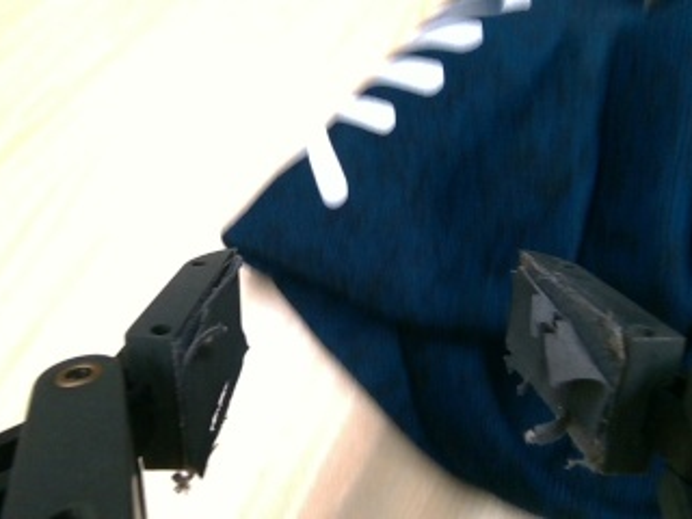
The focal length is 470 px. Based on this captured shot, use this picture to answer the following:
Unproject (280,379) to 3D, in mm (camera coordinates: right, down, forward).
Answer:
(-25, 45, 176)

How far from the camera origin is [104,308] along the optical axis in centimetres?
19.7

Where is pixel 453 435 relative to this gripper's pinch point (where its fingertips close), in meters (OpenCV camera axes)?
(0.029, 0.051, 0.043)

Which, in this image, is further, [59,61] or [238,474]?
[59,61]

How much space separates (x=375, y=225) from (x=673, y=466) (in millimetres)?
130

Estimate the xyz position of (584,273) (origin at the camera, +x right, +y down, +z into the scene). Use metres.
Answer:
(0.046, 0.003, 0.092)

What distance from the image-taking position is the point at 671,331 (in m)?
0.07

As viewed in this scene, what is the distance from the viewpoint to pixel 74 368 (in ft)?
0.22

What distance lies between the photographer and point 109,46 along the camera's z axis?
28.6 cm

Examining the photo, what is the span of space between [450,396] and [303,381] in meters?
0.05

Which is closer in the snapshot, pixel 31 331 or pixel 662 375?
pixel 662 375

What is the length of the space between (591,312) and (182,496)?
147 millimetres

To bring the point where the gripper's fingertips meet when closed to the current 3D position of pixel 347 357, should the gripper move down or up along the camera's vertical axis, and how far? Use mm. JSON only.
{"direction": "down", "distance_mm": 29}

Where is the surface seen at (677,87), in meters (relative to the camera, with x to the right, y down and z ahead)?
(0.121, -0.063, 0.173)

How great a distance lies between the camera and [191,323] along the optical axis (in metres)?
0.07

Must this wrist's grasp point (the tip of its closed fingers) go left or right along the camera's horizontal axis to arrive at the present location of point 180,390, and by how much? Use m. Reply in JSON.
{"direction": "left", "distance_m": 0.032}

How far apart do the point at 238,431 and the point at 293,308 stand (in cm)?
5.0

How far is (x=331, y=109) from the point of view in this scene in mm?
239

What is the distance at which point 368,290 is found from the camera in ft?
0.58

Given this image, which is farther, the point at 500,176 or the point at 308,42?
the point at 308,42

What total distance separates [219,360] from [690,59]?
19.4 centimetres

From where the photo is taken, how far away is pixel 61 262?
21.1 centimetres

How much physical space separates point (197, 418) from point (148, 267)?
144mm

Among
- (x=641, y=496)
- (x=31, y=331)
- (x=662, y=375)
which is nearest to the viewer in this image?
(x=662, y=375)

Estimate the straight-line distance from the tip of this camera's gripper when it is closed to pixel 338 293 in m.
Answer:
0.07

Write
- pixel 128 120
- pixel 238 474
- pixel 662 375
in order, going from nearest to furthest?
pixel 662 375 → pixel 238 474 → pixel 128 120

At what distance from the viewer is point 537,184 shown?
0.19m
